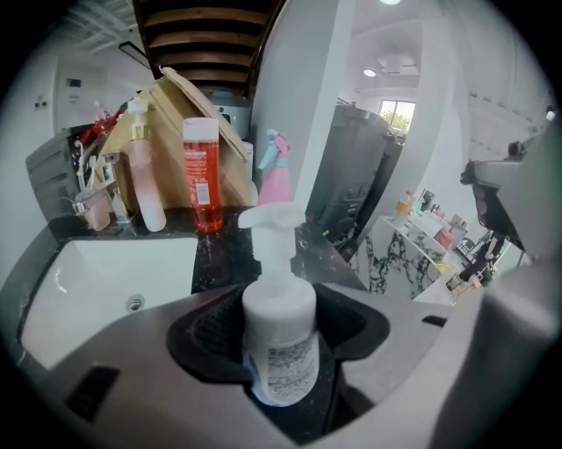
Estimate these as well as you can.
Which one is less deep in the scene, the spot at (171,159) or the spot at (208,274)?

spot at (208,274)

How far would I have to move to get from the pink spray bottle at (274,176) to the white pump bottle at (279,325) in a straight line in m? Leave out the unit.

0.270

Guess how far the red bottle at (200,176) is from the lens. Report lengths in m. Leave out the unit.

0.196

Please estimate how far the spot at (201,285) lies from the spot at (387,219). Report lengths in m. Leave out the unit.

0.894

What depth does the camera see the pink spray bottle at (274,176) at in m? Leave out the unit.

0.283

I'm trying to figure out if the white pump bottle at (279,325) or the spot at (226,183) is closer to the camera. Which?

white pump bottle at (279,325)

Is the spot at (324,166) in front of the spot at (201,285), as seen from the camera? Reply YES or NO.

NO.

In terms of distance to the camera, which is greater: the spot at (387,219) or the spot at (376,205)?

spot at (376,205)

